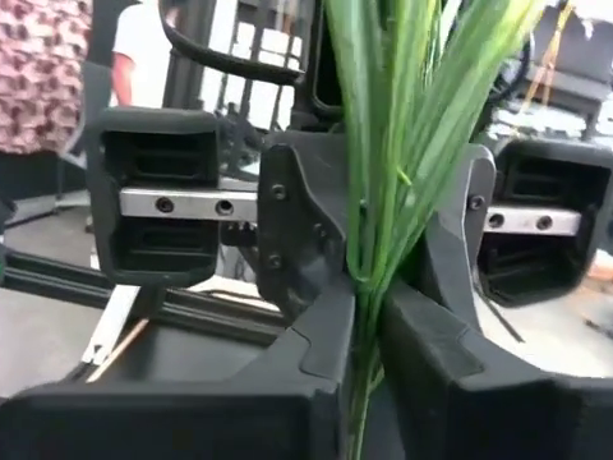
**the depth at pixel (x=383, y=274)? Report lengths in centimeters. A rough figure will do. Format: JSON**
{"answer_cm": 10}

**So how far away from us is pixel (x=270, y=168) in this picture? Report lengths in centimeters. A rough figure will do. Format: JSON**
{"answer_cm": 13}

**Tell me how far into the scene pixel (x=290, y=142) sits, measured from the camera. Report lengths in centimeters. A rough figure will do. Format: JSON**
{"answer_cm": 13}

**What's the distance from my viewpoint to pixel (x=151, y=124)? Report lengths in centimeters. A rough figure will do. Format: JSON**
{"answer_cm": 14}

**Measure how much further back pixel (x=542, y=286) is relative to pixel (x=378, y=77). Report lengths in centimeters. A rough figure will do. Format: JSON**
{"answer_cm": 7}

**Give the depth of pixel (x=310, y=366) relative to the camera. Report lengths in centimeters. A rough figure will do. Format: JSON**
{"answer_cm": 6}

**What distance separates pixel (x=151, y=124) from pixel (x=290, y=142)? Report lengths in centimeters. A rough figure will do. Format: JSON**
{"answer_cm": 5}

